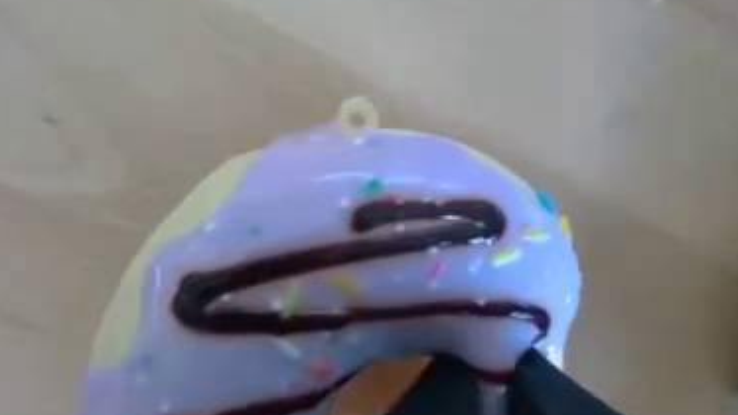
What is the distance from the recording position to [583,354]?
13.2cm

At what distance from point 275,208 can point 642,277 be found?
8.5 centimetres

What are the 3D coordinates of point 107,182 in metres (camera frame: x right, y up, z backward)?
(-0.047, 0.004, -0.122)

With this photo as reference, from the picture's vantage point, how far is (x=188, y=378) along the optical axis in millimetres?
91

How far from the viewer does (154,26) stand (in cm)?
12.2

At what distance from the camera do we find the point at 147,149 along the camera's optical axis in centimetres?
12.2

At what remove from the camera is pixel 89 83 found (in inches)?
4.76

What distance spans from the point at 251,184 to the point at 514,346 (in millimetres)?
45

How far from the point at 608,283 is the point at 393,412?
76 mm

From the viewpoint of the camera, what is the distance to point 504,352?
0.09 m

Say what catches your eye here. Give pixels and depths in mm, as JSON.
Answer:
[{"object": "pink donut", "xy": [328, 331], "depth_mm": 91}]

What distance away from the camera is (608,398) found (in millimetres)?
133

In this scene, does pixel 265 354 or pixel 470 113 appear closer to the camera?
pixel 265 354

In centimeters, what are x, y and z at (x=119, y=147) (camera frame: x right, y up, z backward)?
(-4.4, 1.0, -12.2)

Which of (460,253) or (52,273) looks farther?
(52,273)

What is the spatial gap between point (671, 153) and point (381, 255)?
79 millimetres

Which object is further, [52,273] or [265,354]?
[52,273]

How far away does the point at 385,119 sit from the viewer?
12.6 cm
